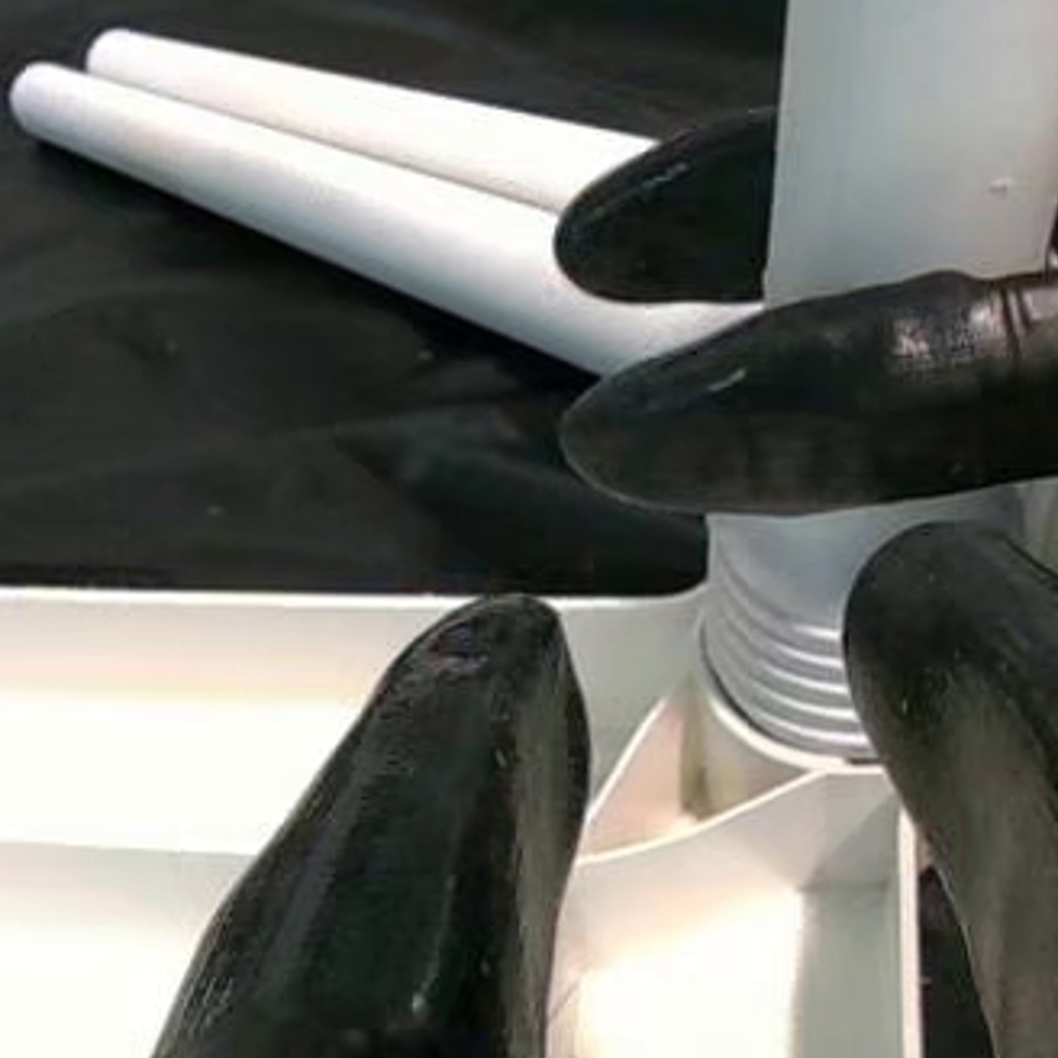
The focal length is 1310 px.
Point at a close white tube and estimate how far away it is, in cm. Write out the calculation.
Position in the image: (459, 249)
Opposite edges: (348, 270), (392, 166)
Size in the image = √((392 − 348)² + (270 − 166)²) = 113 px
Real size ≈ 2.9 cm
Distance = focal length × real size / size in the image = 1310 × 2.9 / 113 = 33.6 cm
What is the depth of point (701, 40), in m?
0.398
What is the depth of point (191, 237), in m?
0.354
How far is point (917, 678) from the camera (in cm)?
9.2
